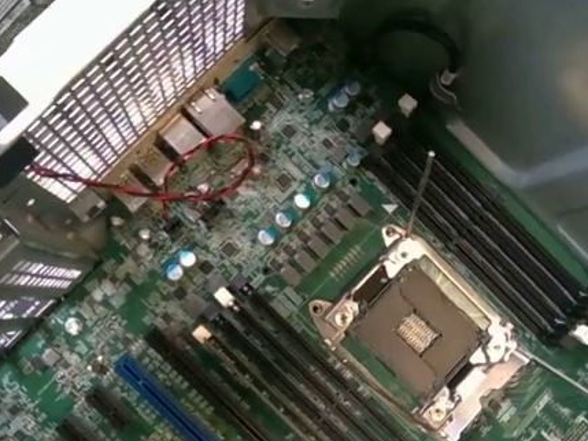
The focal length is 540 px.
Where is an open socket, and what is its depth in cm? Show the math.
Pixel: (418, 332)
Endpoints: (359, 278), (485, 394)
Size in the image = √((485 − 359)² + (394 − 278)²) = 171 px
Actual size ≈ 8.7 cm
Depth = focal length × actual size / size in the image = 540 × 8.7 / 171 = 27.5 cm
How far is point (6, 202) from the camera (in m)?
0.184
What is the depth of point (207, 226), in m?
0.279
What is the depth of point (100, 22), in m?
0.129
